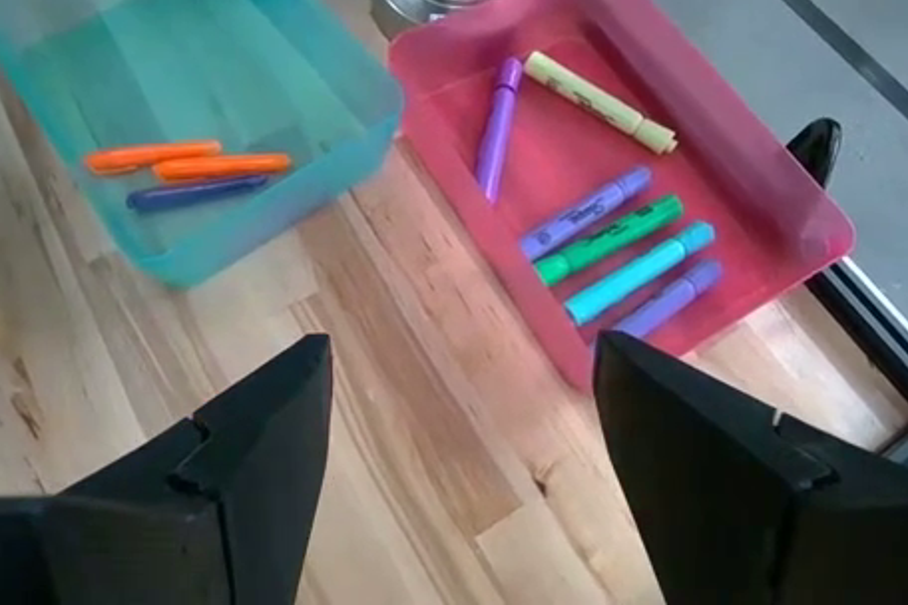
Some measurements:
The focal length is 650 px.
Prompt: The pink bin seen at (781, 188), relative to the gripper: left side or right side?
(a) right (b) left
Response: a

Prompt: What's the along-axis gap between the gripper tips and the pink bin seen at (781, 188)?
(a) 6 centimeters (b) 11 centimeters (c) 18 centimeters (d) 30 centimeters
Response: d

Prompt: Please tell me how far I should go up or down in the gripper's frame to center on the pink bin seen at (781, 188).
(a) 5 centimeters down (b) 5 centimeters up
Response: a

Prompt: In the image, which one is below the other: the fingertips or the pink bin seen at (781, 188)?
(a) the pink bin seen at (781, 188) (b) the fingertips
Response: b

